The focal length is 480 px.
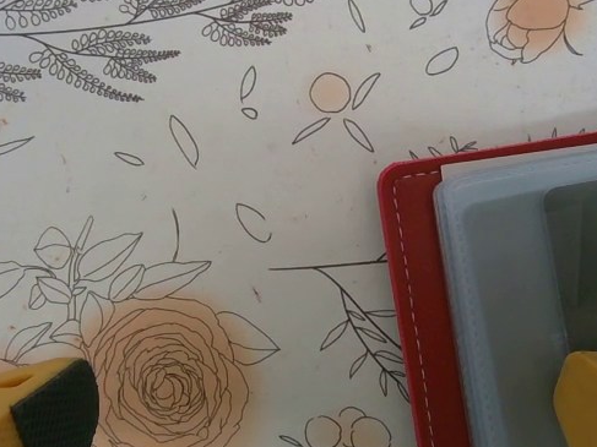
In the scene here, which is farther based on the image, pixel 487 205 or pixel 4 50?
pixel 4 50

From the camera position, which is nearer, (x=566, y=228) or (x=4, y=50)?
(x=566, y=228)

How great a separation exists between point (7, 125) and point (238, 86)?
2.23 inches

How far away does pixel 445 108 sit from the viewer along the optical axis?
105 mm

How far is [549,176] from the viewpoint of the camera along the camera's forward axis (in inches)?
3.66

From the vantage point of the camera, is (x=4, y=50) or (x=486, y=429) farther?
(x=4, y=50)

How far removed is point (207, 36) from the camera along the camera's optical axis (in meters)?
0.110

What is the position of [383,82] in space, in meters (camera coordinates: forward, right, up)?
(0.106, 0.019, 0.032)

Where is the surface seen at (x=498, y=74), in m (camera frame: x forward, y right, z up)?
(0.103, 0.044, 0.033)

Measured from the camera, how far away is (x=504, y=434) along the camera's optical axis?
0.312 ft

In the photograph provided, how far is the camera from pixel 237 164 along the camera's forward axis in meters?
0.110

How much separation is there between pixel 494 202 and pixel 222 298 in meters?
0.062

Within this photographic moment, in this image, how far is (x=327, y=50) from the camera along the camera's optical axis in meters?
0.107

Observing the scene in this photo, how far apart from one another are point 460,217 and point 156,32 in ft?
0.263

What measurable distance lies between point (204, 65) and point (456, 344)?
8.3cm

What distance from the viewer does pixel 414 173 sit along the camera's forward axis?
102 millimetres

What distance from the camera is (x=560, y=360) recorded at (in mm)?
93

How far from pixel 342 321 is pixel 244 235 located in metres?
0.029

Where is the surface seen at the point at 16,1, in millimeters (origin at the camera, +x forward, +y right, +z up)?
(115, -68, 53)

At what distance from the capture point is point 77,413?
0.091 m

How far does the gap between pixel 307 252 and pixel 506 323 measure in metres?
0.044
